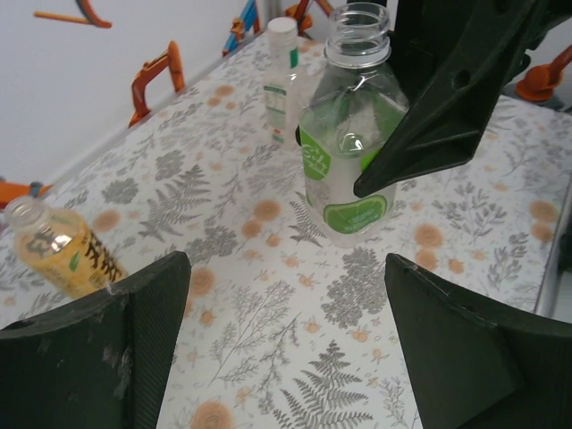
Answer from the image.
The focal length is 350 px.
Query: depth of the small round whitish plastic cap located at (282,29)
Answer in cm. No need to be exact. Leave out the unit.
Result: 46
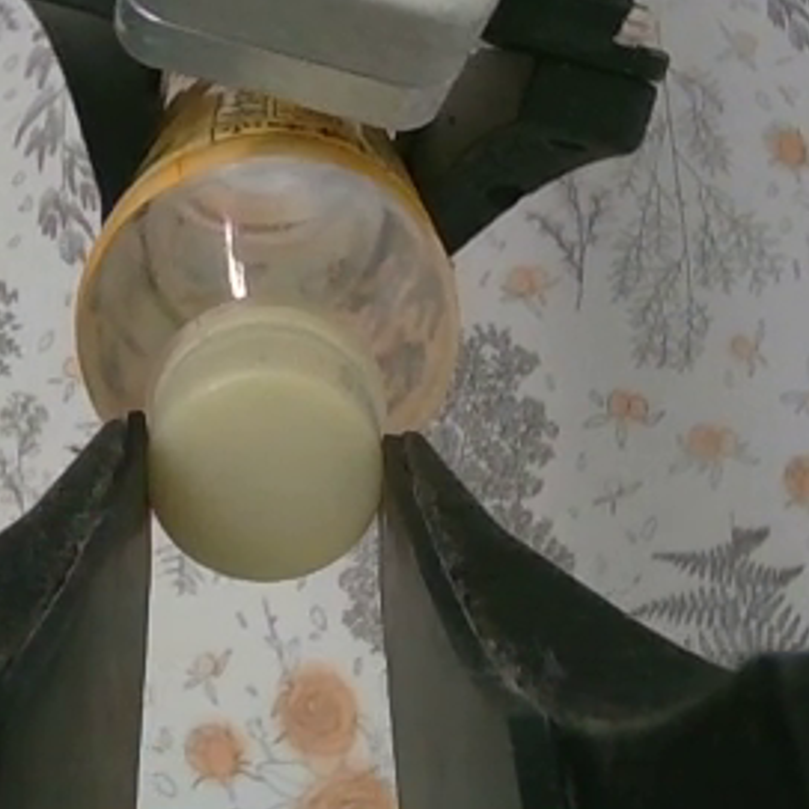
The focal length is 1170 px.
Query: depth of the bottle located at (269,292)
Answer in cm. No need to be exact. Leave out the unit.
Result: 16
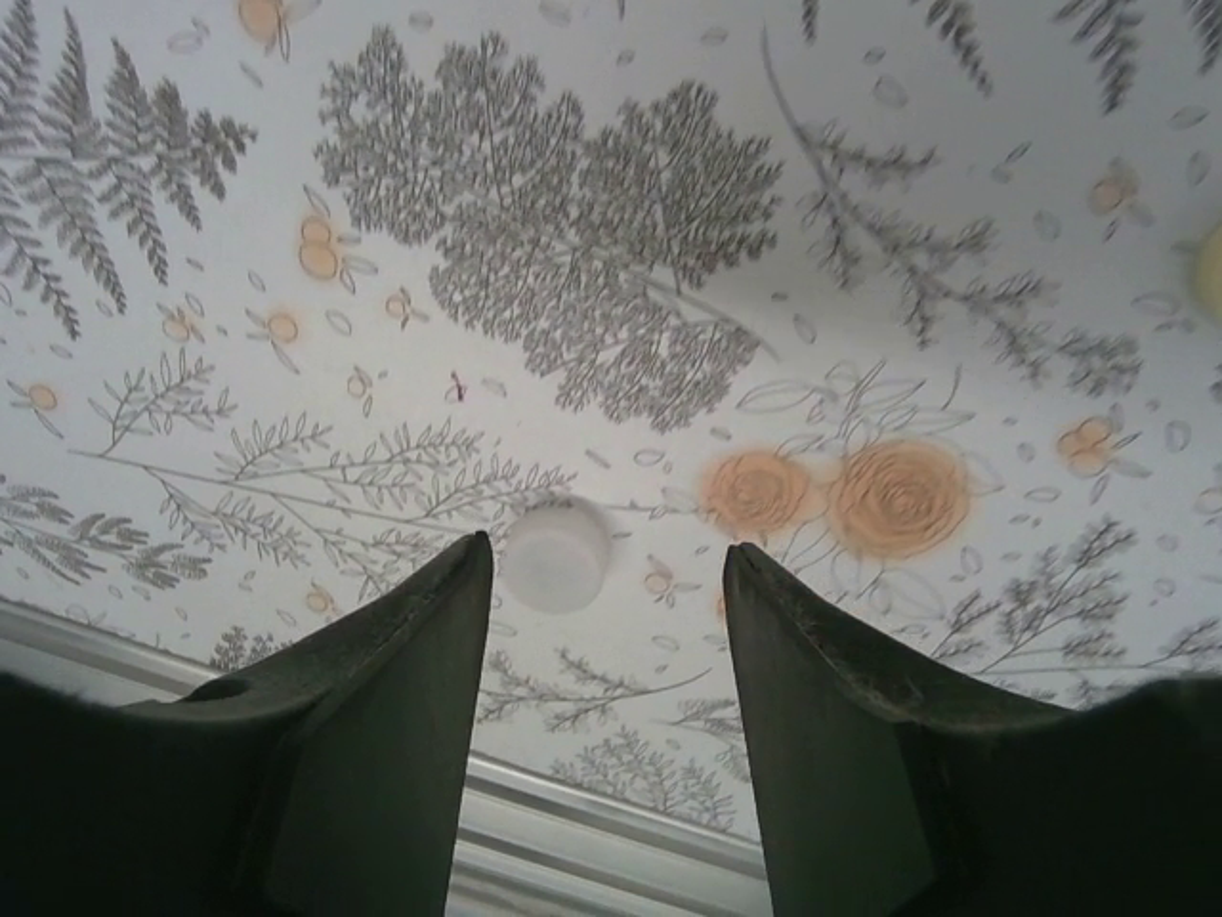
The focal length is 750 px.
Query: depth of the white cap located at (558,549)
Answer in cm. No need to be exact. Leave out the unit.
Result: 23
